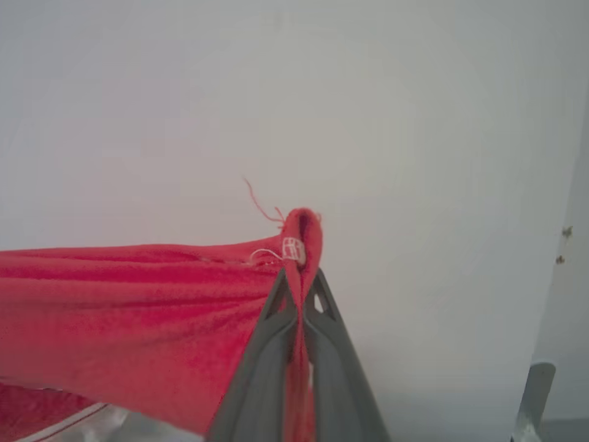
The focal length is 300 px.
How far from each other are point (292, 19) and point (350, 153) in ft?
0.519

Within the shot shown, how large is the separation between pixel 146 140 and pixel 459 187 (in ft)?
1.273

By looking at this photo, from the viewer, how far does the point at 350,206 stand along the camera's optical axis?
1.256 feet

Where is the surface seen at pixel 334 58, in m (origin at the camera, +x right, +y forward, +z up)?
(0.045, 0.339, 0.183)

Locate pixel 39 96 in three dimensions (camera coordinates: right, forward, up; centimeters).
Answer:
(-30.2, 34.8, 14.7)

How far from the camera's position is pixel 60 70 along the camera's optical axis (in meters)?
0.341

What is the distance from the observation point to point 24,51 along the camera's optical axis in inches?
13.18

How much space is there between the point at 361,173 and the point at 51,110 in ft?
1.245

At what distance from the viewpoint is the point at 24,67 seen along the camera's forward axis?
13.41 inches

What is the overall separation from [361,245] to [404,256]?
0.062 meters

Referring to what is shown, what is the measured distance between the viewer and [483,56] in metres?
0.331

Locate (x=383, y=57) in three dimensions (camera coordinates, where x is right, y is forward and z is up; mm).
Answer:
(100, 336, 184)

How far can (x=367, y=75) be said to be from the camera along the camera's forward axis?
341mm

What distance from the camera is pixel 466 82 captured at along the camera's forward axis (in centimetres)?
34.0

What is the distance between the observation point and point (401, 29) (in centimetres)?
32.6

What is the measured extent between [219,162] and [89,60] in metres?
0.184

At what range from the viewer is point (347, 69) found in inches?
13.40

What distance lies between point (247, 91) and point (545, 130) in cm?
36.1
